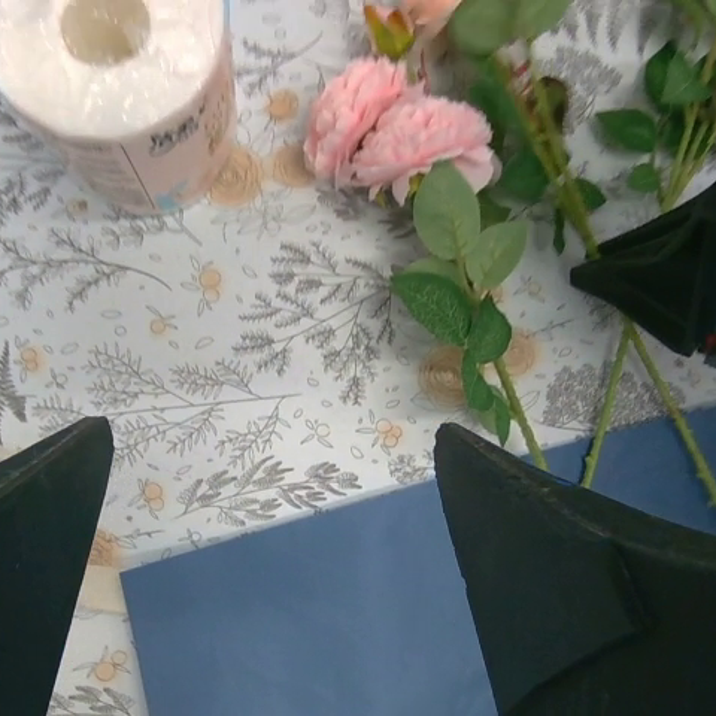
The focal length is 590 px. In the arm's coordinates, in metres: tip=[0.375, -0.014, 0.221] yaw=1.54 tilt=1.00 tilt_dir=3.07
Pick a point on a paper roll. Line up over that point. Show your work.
Paper roll: pixel (127, 81)
Spot straight below the gripper: (254, 433)
Error right in the image ≈ -0.059 m
Error up in the image ≈ 0.151 m
Image right, in the arm's axes = (cos(yaw), sin(yaw)) = (cos(1.54), sin(1.54)) = (0.031, 1.000)
Image up, in the arm's axes = (-sin(yaw), cos(yaw)) = (-1.000, 0.031)
Move = error right × image right + error up × image up = -0.059 × (0.031, 1.000) + 0.151 × (-1.000, 0.031) = (-0.153, -0.054) m
New position = tip + move = (0.375, -0.014) + (-0.153, -0.054) = (0.222, -0.068) m
Distance to move = √((-0.153)² + (-0.054)²) = 0.162 m
Lined up to begin with (within 0.02 m)? 0.162 ≥ 0.02, so no
